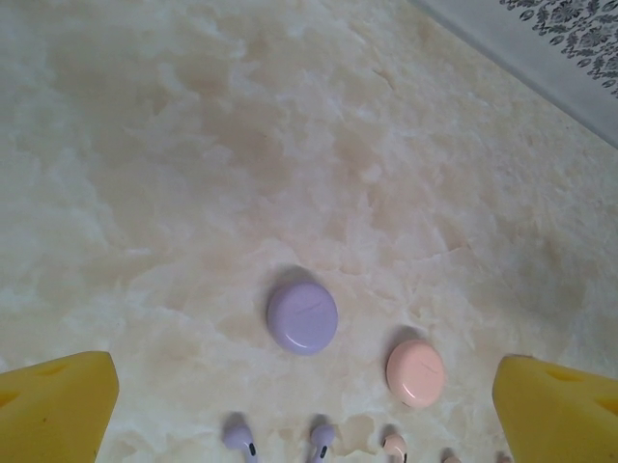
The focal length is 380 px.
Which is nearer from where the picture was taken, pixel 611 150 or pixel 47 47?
pixel 47 47

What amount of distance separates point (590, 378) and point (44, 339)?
22.8 centimetres

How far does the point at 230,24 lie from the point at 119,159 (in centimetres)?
14.3

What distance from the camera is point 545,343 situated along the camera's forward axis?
39.2cm

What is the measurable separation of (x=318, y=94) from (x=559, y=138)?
1.233 ft

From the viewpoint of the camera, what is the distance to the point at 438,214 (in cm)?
35.7

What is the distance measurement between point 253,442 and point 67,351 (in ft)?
0.396

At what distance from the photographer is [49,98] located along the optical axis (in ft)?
0.726

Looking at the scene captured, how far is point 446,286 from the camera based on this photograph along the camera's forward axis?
1.120ft

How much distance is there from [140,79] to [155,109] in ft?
0.073

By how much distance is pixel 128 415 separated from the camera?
0.676 ft

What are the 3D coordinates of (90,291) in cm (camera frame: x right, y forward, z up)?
(-11.8, 21.0, -3.2)

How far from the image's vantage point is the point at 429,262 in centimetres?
33.8

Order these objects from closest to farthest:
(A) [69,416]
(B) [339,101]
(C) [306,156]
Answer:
(A) [69,416] < (C) [306,156] < (B) [339,101]

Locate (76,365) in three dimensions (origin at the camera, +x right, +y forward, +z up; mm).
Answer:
(-49, 81, -28)

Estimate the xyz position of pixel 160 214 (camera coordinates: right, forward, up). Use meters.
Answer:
(-0.089, 0.237, 0.013)

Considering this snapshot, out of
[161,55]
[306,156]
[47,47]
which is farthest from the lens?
[306,156]

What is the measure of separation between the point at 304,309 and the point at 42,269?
151 mm

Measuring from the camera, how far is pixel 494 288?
0.374m

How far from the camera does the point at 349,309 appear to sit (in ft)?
0.944

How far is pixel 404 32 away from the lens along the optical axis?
0.392m

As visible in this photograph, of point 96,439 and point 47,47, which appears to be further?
point 47,47

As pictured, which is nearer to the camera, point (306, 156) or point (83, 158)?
point (83, 158)
